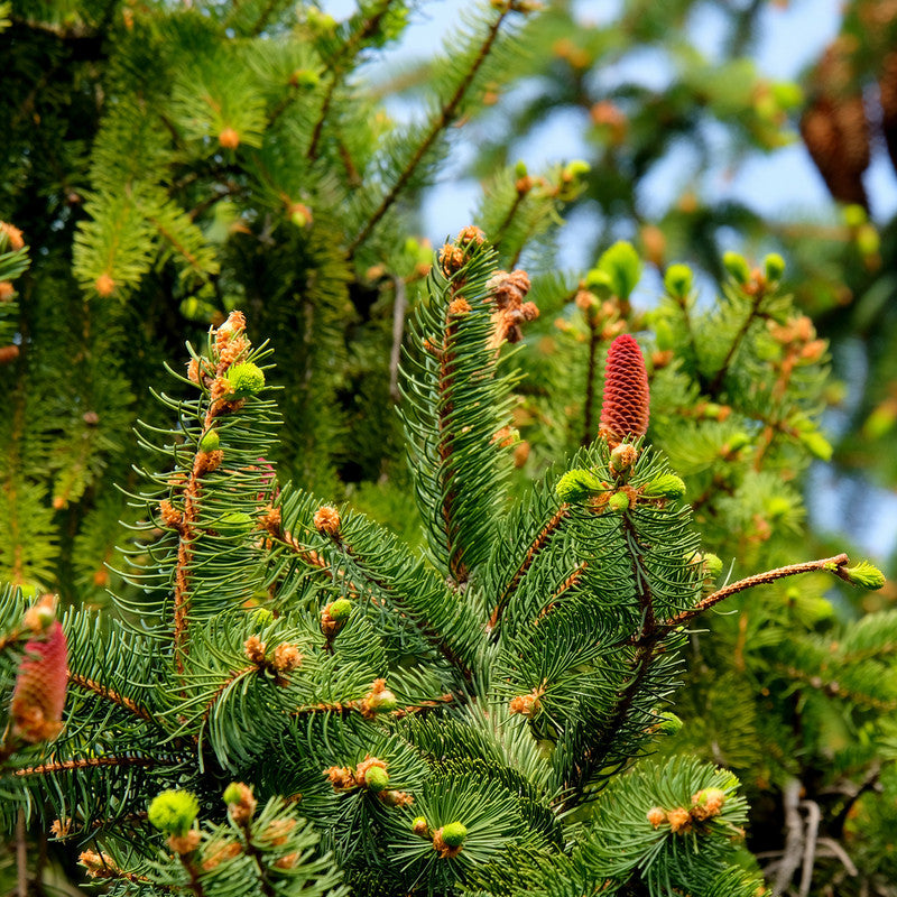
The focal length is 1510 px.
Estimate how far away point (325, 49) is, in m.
0.733
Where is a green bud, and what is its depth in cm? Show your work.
Location: (621, 268)
Edge pixels: (618, 241), (627, 298)
Apparent size = √((627 - 618)² + (298 - 241)²) = 58 px
Physical size ≈ 2.7 cm
Depth = focal length · physical size / apparent size = 1510 · 2.7 / 58 = 70.3 cm
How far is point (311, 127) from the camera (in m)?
0.736
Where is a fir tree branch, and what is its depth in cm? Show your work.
Location: (432, 133)
Edge pixels: (351, 257), (508, 3)
Apparent size = √((508 - 351)² + (257 - 3)²) = 299 px
Physical size ≈ 14.6 cm
Depth = focal length · physical size / apparent size = 1510 · 14.6 / 299 = 73.7 cm
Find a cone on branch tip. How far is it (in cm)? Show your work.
Location: (40, 678)
Edge pixels: (34, 743), (49, 598)
Apparent size = √((49 - 34)² + (743 - 598)²) = 146 px
Physical size ≈ 4.3 cm
Depth = focal length · physical size / apparent size = 1510 · 4.3 / 146 = 44.5 cm
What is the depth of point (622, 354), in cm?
51.2
